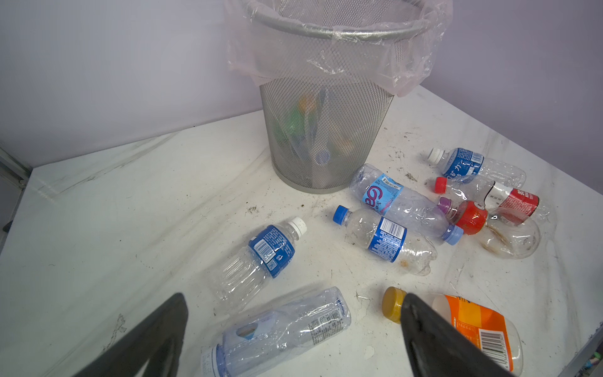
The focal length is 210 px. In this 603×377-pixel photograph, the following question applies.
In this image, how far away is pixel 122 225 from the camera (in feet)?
1.286

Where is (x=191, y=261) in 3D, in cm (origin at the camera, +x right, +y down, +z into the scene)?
(-17.5, 11.9, 35.4)

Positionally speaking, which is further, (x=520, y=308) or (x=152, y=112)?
(x=152, y=112)

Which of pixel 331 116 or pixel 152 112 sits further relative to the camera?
pixel 152 112

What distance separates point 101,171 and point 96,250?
19.6cm

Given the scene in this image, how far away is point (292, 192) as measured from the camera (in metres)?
0.446

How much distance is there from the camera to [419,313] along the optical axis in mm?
83

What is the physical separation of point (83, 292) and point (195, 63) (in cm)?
47.7

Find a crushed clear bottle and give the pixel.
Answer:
[280, 329]

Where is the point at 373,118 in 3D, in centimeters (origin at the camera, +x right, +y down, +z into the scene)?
(11.8, -9.5, 32.1)

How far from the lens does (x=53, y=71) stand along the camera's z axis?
416 mm

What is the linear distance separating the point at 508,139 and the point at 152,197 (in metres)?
0.890

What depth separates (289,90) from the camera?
0.291 m

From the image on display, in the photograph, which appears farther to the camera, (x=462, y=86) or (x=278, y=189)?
(x=462, y=86)

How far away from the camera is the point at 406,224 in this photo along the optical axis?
366mm

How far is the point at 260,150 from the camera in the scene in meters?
0.526

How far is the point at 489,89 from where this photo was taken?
25.15 inches

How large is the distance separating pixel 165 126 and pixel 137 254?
0.349 m
